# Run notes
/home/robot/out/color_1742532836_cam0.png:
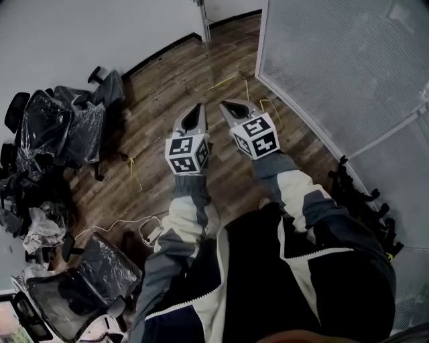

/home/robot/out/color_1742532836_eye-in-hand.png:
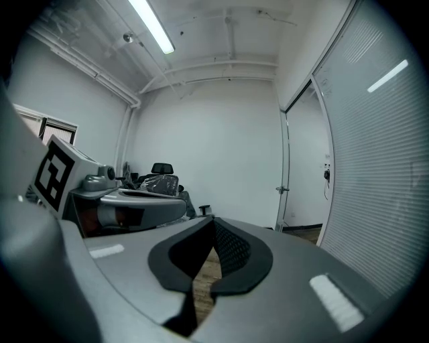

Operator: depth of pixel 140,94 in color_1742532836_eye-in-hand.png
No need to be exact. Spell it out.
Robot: one hundred ninety-seven centimetres
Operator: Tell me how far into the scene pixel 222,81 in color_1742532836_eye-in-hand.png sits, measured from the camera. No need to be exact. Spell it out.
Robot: one hundred eighty-nine centimetres
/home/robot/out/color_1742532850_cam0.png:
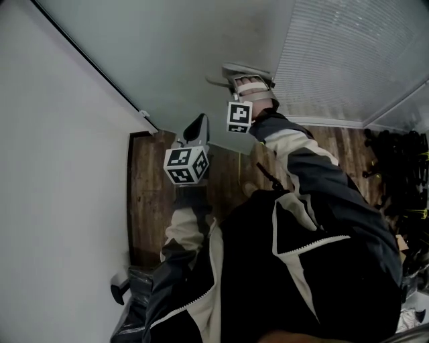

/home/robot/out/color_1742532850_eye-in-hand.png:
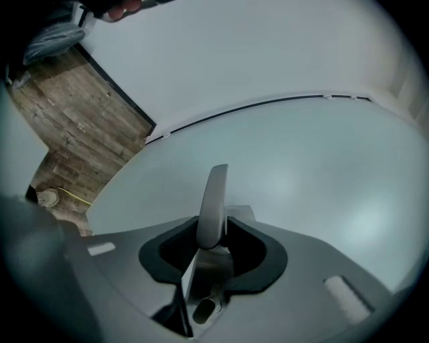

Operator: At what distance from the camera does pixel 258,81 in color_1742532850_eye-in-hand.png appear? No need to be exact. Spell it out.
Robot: fifty centimetres
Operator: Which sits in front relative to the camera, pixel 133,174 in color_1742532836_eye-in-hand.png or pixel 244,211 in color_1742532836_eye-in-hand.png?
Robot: pixel 244,211 in color_1742532836_eye-in-hand.png
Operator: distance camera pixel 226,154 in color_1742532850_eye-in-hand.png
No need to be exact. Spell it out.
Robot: forty-nine centimetres
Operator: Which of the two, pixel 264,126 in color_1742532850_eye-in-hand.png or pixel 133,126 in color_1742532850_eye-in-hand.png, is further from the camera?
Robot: pixel 133,126 in color_1742532850_eye-in-hand.png
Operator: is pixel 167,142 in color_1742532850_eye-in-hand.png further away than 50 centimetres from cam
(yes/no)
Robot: yes
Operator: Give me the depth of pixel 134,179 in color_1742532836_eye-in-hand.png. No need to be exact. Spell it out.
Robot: one hundred ninety-two centimetres
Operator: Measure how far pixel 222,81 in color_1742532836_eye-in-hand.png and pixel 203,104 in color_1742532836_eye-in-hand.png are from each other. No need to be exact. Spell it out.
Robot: seventy-six centimetres
